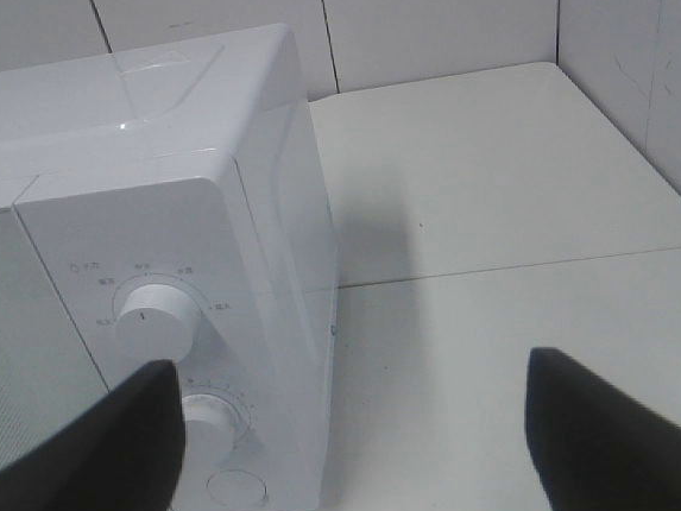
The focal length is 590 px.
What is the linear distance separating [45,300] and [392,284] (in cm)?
33.1

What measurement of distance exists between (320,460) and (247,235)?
180 millimetres

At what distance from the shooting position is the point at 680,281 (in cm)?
50.7

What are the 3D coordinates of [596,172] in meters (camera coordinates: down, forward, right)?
(-0.093, 0.669, 0.287)

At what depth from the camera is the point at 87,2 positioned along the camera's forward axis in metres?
0.83

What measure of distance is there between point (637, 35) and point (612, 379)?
40.9 cm

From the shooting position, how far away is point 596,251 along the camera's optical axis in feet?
1.81

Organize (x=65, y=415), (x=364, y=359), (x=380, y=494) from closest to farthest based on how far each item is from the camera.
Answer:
(x=65, y=415)
(x=380, y=494)
(x=364, y=359)

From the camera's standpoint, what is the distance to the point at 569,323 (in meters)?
0.49

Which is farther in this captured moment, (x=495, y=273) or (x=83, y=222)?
(x=495, y=273)

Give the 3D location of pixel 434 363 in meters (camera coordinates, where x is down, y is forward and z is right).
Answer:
(0.086, 0.480, 0.075)

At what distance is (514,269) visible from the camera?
55.2 cm

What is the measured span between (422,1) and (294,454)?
715 millimetres

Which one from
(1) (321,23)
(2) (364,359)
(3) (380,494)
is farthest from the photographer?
(1) (321,23)

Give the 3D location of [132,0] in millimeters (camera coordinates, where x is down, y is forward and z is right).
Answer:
(-358, 834, -291)

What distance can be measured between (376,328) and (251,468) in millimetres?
194

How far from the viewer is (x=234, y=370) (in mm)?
310

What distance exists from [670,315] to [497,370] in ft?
0.48

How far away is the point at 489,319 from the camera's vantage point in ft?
1.66

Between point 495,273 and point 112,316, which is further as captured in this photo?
point 495,273

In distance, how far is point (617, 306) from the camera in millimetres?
496

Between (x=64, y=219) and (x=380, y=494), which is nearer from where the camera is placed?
(x=64, y=219)

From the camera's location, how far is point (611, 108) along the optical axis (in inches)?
28.82
